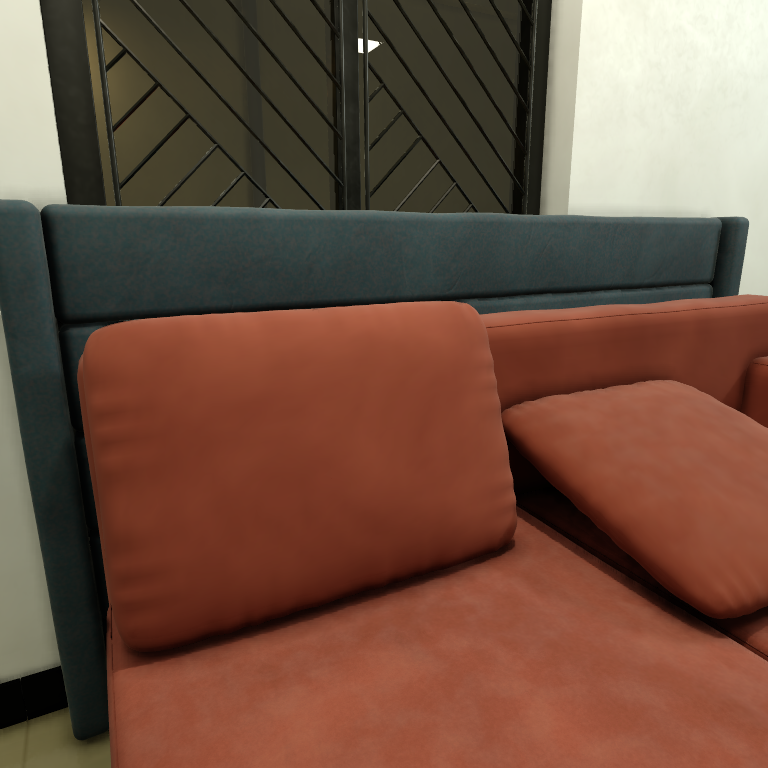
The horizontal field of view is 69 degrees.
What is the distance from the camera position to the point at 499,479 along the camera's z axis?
3.189 feet

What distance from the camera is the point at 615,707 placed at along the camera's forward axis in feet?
2.17

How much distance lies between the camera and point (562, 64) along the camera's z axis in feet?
4.97

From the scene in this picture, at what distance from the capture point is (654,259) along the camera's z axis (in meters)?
1.62

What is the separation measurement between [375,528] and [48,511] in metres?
0.59

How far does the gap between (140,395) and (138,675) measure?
0.36m

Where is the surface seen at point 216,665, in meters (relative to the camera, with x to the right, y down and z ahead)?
(-0.218, 0.366, 0.733)

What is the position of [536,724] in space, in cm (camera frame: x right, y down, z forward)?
(17.3, 38.7, 63.9)

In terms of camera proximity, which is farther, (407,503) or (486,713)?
(407,503)

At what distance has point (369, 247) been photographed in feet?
3.94

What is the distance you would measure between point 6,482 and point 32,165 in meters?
0.58

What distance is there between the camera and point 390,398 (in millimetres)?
879

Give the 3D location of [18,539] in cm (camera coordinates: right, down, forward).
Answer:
(-71.1, 30.3, 109.5)

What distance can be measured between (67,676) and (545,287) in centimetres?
135.5

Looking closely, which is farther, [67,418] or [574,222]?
[574,222]

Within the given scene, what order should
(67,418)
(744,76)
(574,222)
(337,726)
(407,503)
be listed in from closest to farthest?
(337,726) < (407,503) < (67,418) < (574,222) < (744,76)

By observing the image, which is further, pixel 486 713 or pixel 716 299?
pixel 716 299

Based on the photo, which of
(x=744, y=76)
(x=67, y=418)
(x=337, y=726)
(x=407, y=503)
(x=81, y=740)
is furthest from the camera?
(x=744, y=76)

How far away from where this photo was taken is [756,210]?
1.95 meters

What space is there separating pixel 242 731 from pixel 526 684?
0.34 metres

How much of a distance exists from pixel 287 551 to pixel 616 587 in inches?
20.76

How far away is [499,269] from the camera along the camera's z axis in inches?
54.03

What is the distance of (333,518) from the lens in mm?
816
